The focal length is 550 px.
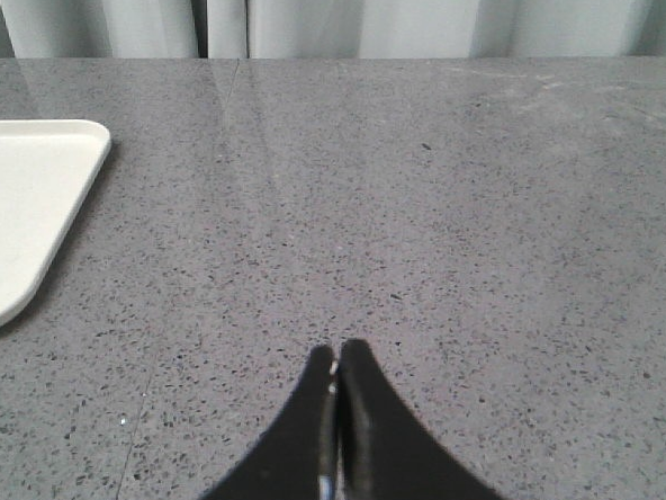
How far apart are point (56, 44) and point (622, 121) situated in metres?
0.555

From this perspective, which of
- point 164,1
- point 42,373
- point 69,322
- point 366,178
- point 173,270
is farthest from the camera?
point 164,1

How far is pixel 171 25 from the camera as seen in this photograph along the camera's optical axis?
0.559 m

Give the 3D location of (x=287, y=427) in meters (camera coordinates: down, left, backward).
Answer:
(0.026, 0.007, -0.082)

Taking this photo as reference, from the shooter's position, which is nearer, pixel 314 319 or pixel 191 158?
pixel 314 319

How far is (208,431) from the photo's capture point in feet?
0.796

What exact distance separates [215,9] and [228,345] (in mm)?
402

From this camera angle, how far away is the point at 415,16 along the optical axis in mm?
574

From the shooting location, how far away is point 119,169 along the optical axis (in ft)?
1.332

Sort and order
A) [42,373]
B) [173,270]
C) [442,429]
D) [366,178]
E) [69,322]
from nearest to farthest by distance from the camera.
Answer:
[442,429] → [42,373] → [69,322] → [173,270] → [366,178]

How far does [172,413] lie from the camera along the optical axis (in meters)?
0.249

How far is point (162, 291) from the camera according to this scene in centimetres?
30.9

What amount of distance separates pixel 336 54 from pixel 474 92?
165 millimetres

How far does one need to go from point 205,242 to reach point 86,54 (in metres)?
0.383

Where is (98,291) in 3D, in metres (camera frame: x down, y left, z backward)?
(0.022, 0.129, -0.308)

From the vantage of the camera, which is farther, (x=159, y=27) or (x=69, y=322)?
(x=159, y=27)

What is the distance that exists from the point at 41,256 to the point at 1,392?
9.1cm

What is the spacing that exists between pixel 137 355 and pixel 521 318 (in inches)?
7.75

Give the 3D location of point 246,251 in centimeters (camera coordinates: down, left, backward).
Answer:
(0.1, 5.2, -33.6)

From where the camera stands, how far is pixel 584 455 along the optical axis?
0.773 ft

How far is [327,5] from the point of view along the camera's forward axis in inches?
22.26

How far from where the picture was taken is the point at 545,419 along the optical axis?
24.8 centimetres

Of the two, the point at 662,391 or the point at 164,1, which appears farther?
the point at 164,1
